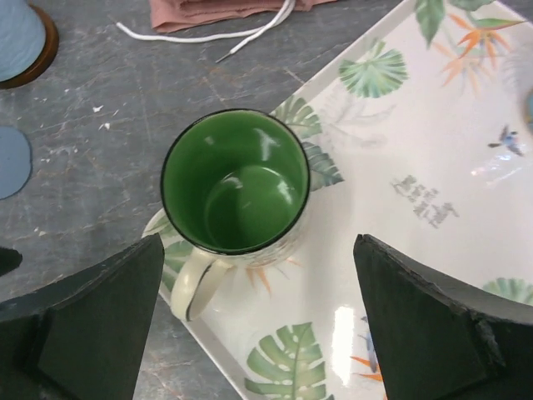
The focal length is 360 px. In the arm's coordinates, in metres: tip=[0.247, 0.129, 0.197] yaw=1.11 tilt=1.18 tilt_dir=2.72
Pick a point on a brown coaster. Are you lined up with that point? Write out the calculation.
Brown coaster: pixel (41, 64)
Going straight down, the gripper lands at: (276, 277)
Offset right in the picture ≈ -0.261 m
Offset up in the picture ≈ 0.233 m
Picture right, in the arm's axes = (cos(yaw), sin(yaw)) = (cos(1.11), sin(1.11)) = (0.445, 0.896)
Picture up, in the arm's axes = (-sin(yaw), cos(yaw)) = (-0.896, 0.445)
Move = offset right × picture right + offset up × picture up = -0.261 × (0.445, 0.896) + 0.233 × (-0.896, 0.445) = (-0.325, -0.130) m
New position = tip + move = (0.247, 0.129) + (-0.325, -0.130) = (-0.078, -0.001) m
Length of the move = √((-0.325)² + (-0.130)²) = 0.350 m
Lined up (within 0.02 m)? 0.350 ≥ 0.02, so no
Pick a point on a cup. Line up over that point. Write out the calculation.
Cup: pixel (235, 178)
Going straight down, the gripper lands at: (276, 277)
Offset right in the picture ≈ -0.038 m
Offset up in the picture ≈ 0.092 m
Picture right, in the arm's axes = (cos(yaw), sin(yaw)) = (cos(1.11), sin(1.11)) = (0.445, 0.896)
Picture up, in the arm's axes = (-sin(yaw), cos(yaw)) = (-0.896, 0.445)
Move = offset right × picture right + offset up × picture up = -0.038 × (0.445, 0.896) + 0.092 × (-0.896, 0.445) = (-0.099, 0.007) m
New position = tip + move = (0.247, 0.129) + (-0.099, 0.007) = (0.148, 0.136) m
Length of the move = √((-0.099)² + 0.007²) = 0.099 m
Lined up already (within 0.02 m)? 0.099 ≥ 0.02, so no
